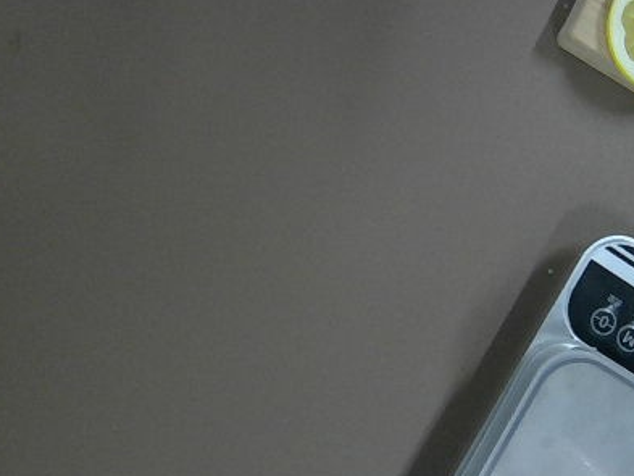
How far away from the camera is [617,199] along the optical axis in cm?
34.2

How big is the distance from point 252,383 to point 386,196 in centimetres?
10.2

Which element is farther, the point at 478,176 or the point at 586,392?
the point at 478,176

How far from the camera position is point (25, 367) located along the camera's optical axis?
32.8 cm

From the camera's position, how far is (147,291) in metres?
0.330

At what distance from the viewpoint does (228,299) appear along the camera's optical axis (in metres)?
0.332

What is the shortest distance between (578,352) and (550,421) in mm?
31

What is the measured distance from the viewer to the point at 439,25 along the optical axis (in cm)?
33.5

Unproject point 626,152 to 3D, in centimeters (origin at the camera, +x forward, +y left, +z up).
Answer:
(34.2, -14.6, 4.0)

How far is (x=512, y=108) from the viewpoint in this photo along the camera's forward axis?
33.8 cm

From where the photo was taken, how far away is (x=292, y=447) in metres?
0.335

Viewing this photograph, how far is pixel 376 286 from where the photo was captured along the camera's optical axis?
33.6cm

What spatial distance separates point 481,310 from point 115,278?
16.2 cm

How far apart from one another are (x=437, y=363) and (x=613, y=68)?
0.155 m

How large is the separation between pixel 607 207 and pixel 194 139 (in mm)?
191

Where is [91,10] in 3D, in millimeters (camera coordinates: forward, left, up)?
(327, 94, 95)

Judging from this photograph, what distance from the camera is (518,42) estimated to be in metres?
0.338

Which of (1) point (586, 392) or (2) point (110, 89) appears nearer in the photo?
(1) point (586, 392)

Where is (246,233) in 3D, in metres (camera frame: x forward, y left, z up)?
(0.332, 0.031, 0.002)

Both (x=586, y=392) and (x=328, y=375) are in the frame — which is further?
(x=328, y=375)

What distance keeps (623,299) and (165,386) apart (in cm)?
20.4
